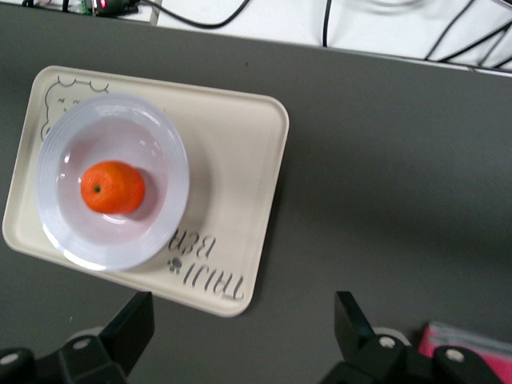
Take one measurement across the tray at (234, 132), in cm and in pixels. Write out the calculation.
Real span: about 27.4 cm
Edge pixels: (122, 283), (165, 83)
Span in the image = sqrt((165 - 122)^2 + (283 - 83)^2) = 205 px
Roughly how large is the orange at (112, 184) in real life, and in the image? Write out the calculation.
Real span: about 6.3 cm
Edge pixels: (112, 161), (112, 213)
Span in the image = 213 - 161 = 52 px
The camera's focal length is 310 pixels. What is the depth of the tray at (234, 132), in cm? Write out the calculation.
Depth = focal length * real span / span in the image = 310 * 27.4 / 205 = 41.4 cm
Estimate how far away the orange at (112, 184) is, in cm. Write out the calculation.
Depth = focal length * real span / span in the image = 310 * 6.3 / 52 = 37.6 cm
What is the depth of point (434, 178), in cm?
34.2
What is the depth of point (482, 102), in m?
0.336
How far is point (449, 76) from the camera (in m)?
0.344
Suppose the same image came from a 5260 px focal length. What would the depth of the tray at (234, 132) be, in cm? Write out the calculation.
Depth = focal length * real span / span in the image = 5260 * 27.4 / 205 = 703.0 cm
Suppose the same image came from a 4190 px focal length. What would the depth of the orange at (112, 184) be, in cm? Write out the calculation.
Depth = focal length * real span / span in the image = 4190 * 6.3 / 52 = 507.6 cm
